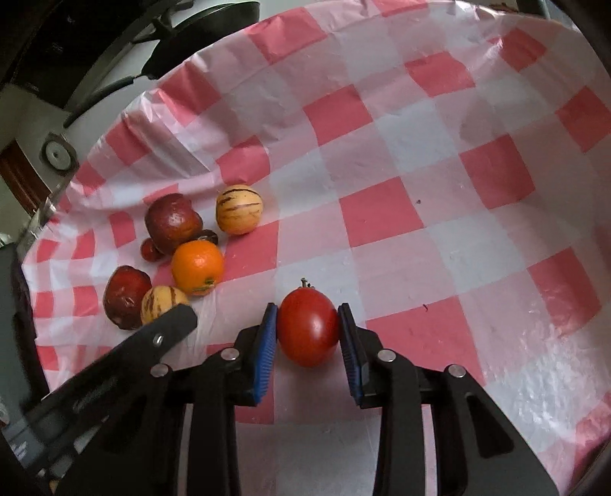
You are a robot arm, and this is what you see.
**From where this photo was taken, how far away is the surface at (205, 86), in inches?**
Roughly 6.5in.

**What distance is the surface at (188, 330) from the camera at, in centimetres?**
12.2cm or so.

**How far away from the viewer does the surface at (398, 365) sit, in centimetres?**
Its depth is about 7.1cm.

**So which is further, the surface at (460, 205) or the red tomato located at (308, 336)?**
Probably the surface at (460, 205).

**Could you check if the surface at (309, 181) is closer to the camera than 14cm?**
nope

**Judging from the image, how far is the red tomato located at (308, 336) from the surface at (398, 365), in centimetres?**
Just about 4.5cm.

